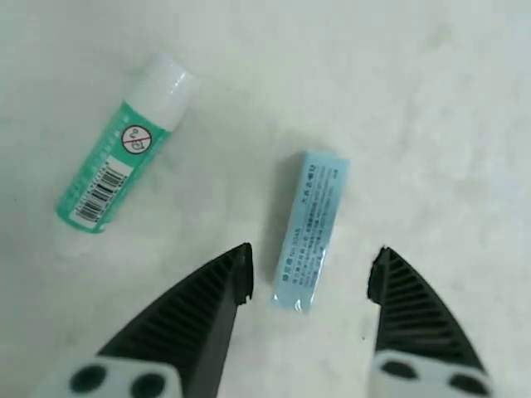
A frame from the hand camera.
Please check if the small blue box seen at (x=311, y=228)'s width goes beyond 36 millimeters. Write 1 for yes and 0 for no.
0
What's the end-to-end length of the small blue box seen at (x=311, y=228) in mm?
60 millimeters.
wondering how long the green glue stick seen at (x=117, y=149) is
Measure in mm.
68 millimeters.
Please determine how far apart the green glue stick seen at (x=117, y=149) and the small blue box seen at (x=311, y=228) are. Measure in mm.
72 millimeters.
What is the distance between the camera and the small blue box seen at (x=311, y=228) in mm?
135 millimeters.
